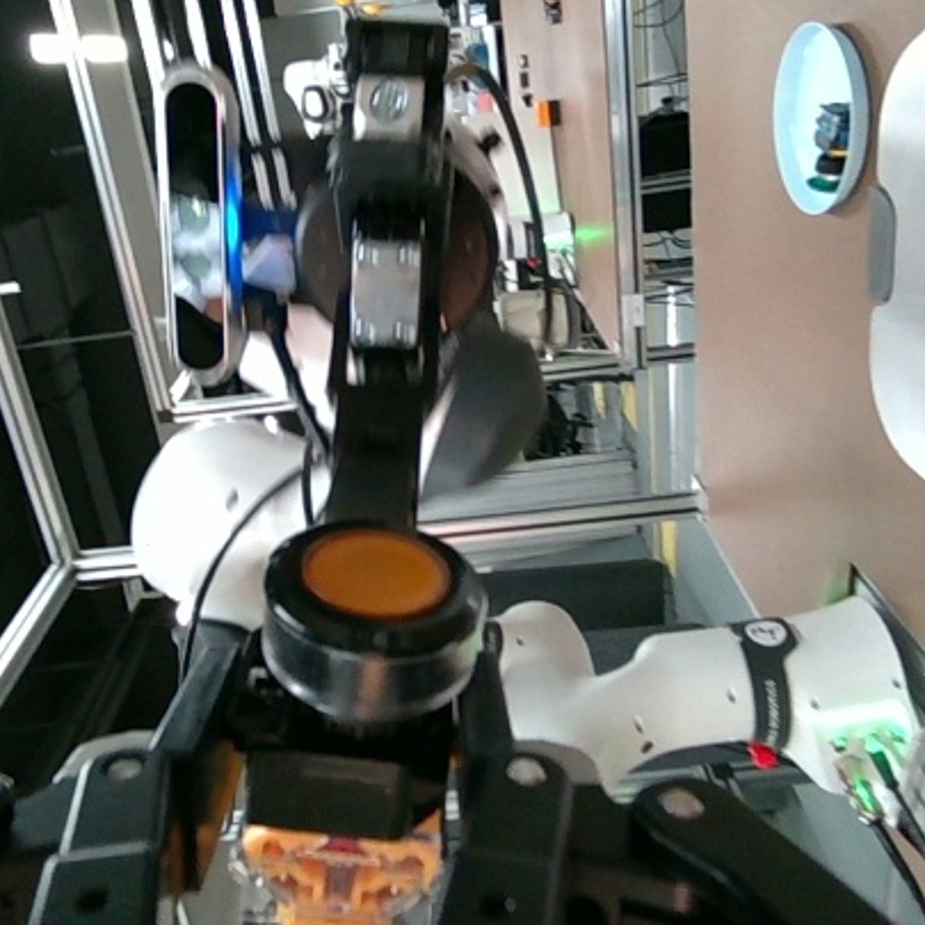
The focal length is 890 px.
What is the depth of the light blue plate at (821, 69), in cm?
82.8
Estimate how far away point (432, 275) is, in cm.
27.3
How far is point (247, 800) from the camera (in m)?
0.14
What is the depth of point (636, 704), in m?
0.82
